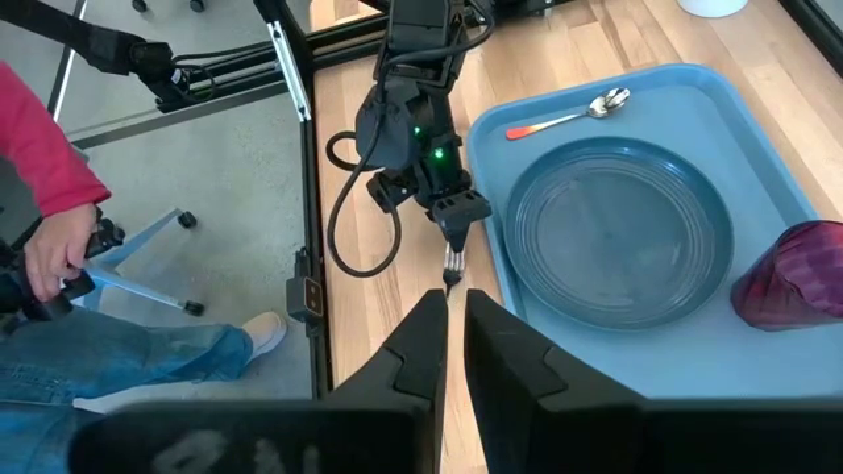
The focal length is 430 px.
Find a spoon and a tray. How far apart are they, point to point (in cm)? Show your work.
Spoon: at (610, 100), depth: about 57.4 cm
Tray: at (706, 357), depth: about 44.3 cm
Difference across the image: about 31.1 cm
Depth difference = 57.4 - 44.3 = 13.1 cm
Straight-line distance = sqrt(difference across the image^2 + depth difference^2) = sqrt(31.1^2 + 13.1^2) = 33.7 cm
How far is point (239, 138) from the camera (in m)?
1.896
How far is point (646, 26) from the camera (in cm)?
64.4
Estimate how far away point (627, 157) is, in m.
0.543
